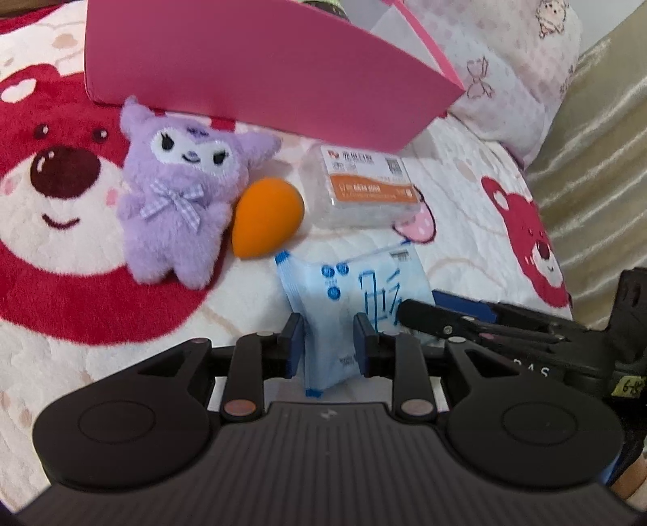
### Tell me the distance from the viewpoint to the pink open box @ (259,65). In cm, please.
18.3 centimetres

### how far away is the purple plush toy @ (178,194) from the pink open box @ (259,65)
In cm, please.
11.2 centimetres

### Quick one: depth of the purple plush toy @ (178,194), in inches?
5.9 inches

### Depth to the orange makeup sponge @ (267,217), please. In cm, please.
17.9 centimetres

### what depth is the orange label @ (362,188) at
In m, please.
0.230 metres

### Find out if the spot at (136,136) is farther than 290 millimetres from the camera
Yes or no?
No

